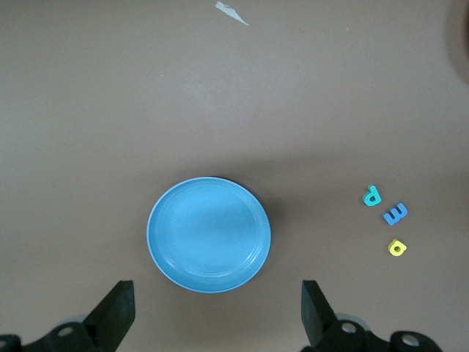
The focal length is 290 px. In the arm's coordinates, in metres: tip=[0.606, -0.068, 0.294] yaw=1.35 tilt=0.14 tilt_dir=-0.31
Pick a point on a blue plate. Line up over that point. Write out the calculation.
Blue plate: pixel (208, 235)
Going straight down, the gripper lands at: (232, 175)
Error right in the image ≈ -0.042 m
Error up in the image ≈ -0.097 m
Image right, in the arm's axes = (cos(yaw), sin(yaw)) = (cos(1.35), sin(1.35)) = (0.219, 0.976)
Image up, in the arm's axes = (-sin(yaw), cos(yaw)) = (-0.976, 0.219)
Move = error right × image right + error up × image up = -0.042 × (0.219, 0.976) + (-0.097) × (-0.976, 0.219) = (0.085, -0.062) m
New position = tip + move = (0.606, -0.068) + (0.085, -0.062) = (0.691, -0.130) m
Distance to move = √(0.085² + (-0.062)²) = 0.105 m
Already lined up (within 0.02 m)? 0.105 ≥ 0.02, so no
